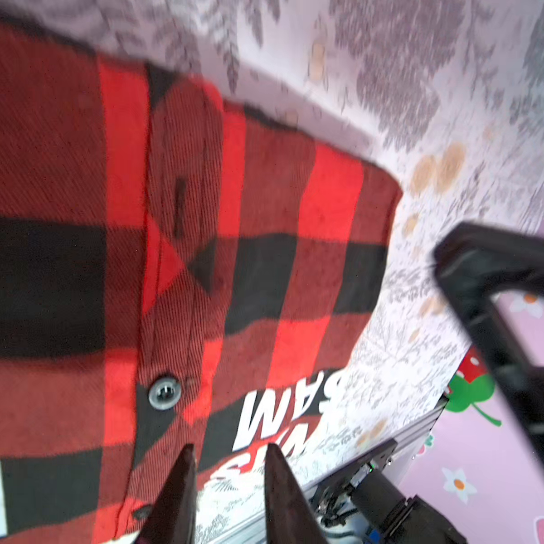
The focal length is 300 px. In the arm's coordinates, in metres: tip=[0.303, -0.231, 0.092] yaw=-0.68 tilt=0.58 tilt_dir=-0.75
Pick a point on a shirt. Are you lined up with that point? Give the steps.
Shirt: pixel (98, 257)
Spot straight below the gripper: (181, 372)
Error right in the picture ≈ -0.020 m
Error up in the picture ≈ 0.050 m
Picture right, in the arm's axes = (cos(yaw), sin(yaw)) = (cos(-0.68), sin(-0.68)) = (0.778, -0.629)
Picture up, in the arm's axes = (-sin(yaw), cos(yaw)) = (0.629, 0.778)
Move = error right × picture right + error up × picture up = -0.020 × (0.778, -0.629) + 0.050 × (0.629, 0.778) = (0.016, 0.051) m
Goal = tip + move = (0.303, -0.231) + (0.016, 0.051) = (0.319, -0.180) m
Length of the move = √(0.016² + 0.051²) = 0.053 m
Lined up (within 0.02 m)? 0.053 ≥ 0.02, so no
